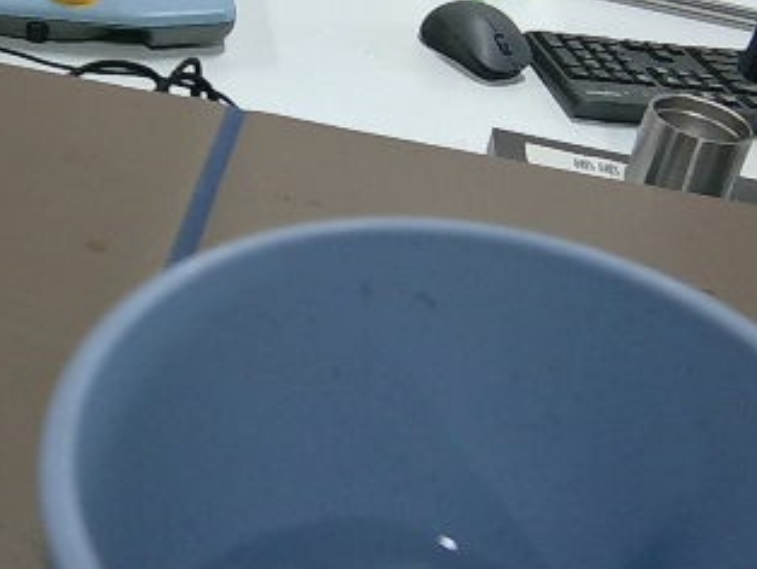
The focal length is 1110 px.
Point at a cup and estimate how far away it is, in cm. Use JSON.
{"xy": [695, 141], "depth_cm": 58.4}
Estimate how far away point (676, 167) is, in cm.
59.0
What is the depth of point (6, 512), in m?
0.319
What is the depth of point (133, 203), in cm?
47.1
